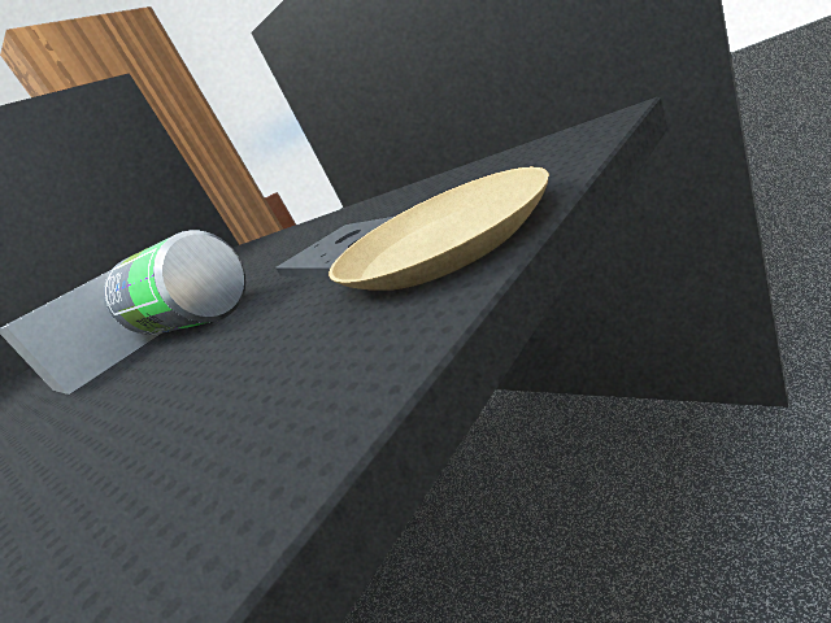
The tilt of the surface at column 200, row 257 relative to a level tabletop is 90°.
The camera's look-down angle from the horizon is 22°.
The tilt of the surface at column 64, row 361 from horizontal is 90°.
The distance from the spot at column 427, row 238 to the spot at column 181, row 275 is 194 mm.
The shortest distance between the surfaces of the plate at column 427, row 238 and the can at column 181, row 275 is 127 mm.
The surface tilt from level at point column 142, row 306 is 89°.
